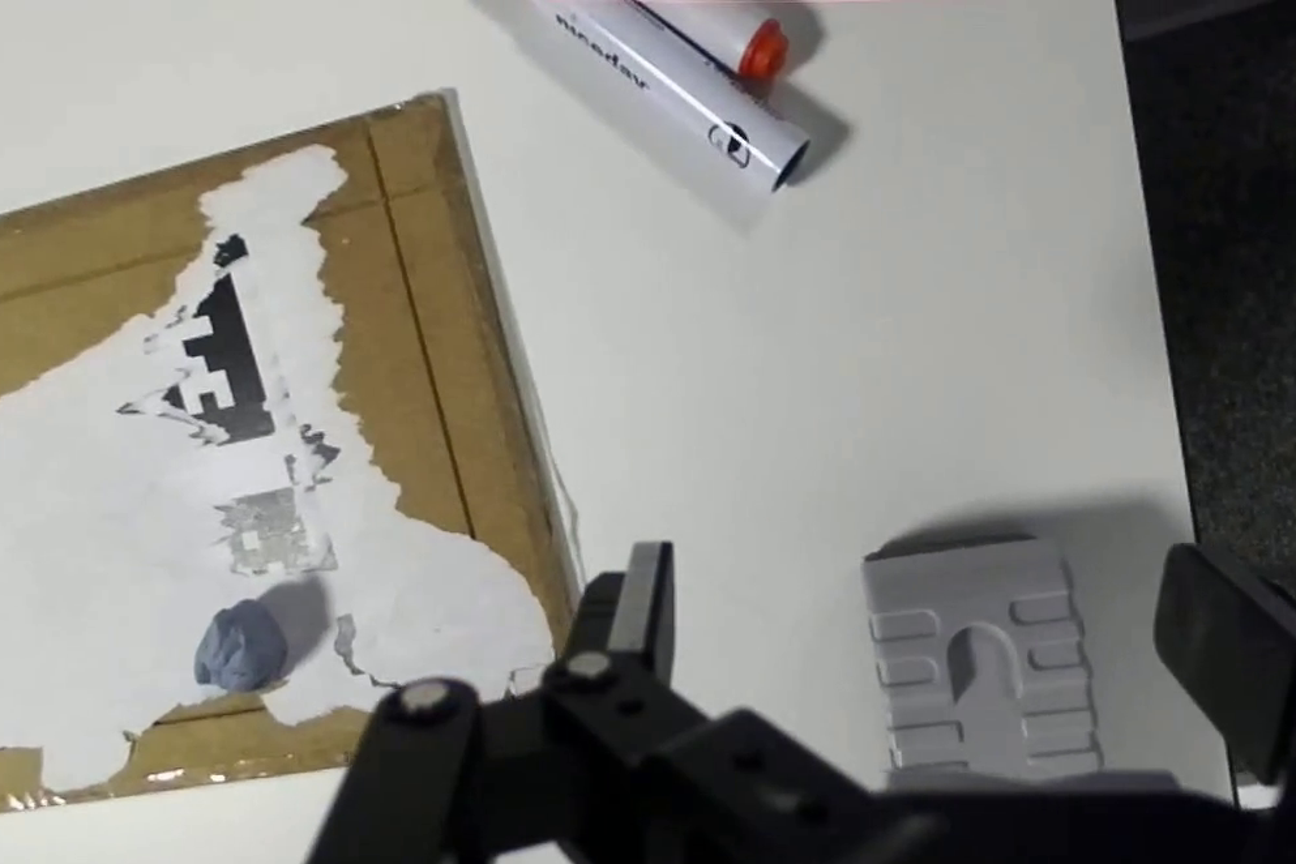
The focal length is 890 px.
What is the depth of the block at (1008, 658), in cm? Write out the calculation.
Physical size ≈ 5.2 cm
Opposite edges: (878, 677), (1084, 647)
Size in pixels = sqrt((1084 - 878)^2 + (677 - 647)^2) = 208 px
Distance from the camera = focal length * physical size / size in pixels = 890 * 5.2 / 208 = 22.2 cm
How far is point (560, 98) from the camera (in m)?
0.268
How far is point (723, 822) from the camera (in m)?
0.084
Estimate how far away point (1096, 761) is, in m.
0.225
